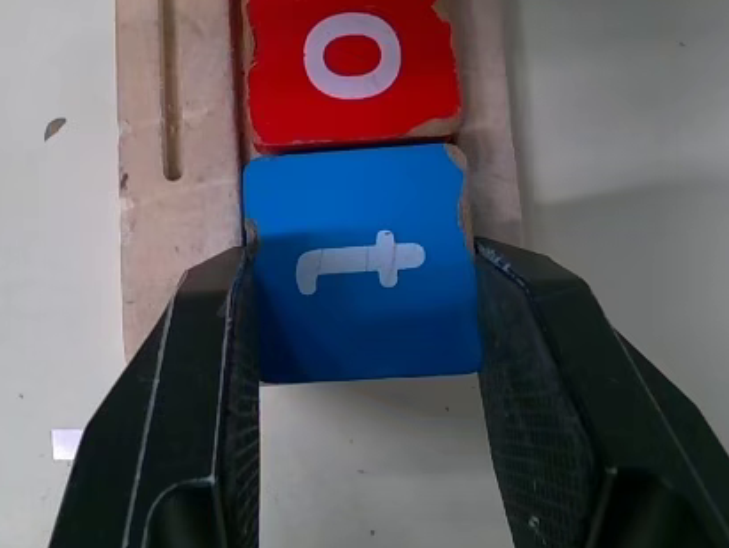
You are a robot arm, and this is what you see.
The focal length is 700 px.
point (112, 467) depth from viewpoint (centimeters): 6.1
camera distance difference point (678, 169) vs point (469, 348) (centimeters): 2.3
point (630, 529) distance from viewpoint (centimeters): 6.5
